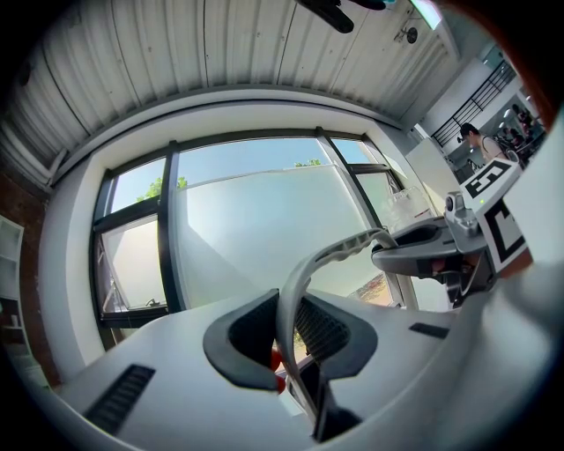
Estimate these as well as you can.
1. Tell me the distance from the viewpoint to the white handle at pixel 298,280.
Around 87 millimetres
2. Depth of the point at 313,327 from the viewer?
Around 74 millimetres
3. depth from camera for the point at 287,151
Around 1310 millimetres
